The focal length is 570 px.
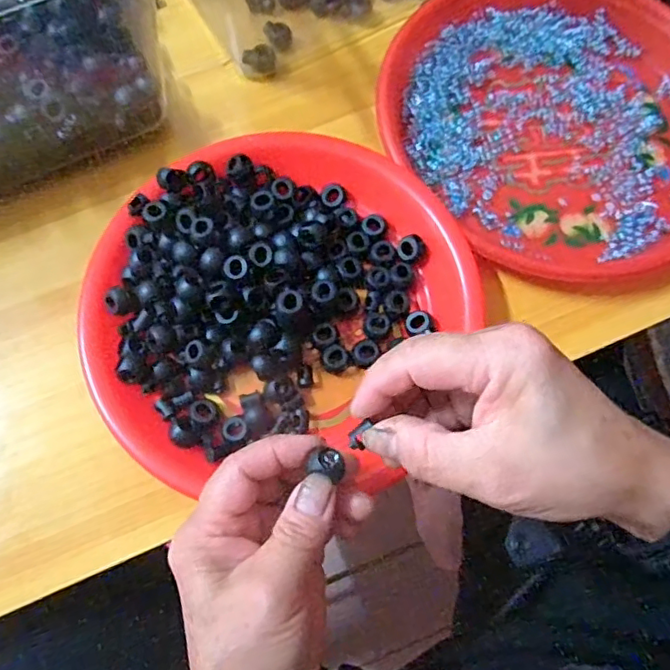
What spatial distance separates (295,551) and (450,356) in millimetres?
101

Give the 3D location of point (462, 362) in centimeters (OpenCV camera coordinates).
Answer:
(4.7, 1.1, 21.6)

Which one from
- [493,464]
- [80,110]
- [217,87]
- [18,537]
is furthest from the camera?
[217,87]

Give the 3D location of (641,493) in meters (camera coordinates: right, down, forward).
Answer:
(0.111, 0.058, 0.212)

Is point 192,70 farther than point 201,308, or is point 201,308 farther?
point 192,70

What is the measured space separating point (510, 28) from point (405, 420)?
34.2 centimetres

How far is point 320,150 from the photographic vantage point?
373 mm

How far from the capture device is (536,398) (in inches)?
8.12

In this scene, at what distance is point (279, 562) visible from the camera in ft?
0.740

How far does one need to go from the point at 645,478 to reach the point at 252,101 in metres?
0.348

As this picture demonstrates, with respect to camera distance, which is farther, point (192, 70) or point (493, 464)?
point (192, 70)

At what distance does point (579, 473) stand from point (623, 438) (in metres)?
0.023

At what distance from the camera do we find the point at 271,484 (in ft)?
0.869

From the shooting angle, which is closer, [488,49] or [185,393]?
[185,393]

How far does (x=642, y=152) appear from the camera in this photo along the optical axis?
41.7 cm

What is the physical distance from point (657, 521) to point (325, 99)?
1.112ft

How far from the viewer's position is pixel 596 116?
422mm

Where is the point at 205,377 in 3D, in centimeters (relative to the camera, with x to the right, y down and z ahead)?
(-7.6, 2.5, 33.0)

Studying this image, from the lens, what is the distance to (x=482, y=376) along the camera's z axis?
214 millimetres

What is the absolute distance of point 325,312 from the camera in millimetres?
346

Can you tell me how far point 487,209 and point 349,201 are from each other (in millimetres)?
93

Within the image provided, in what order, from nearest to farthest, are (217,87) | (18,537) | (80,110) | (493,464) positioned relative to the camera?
(493,464) < (18,537) < (80,110) < (217,87)

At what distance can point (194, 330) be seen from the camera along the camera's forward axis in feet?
1.086
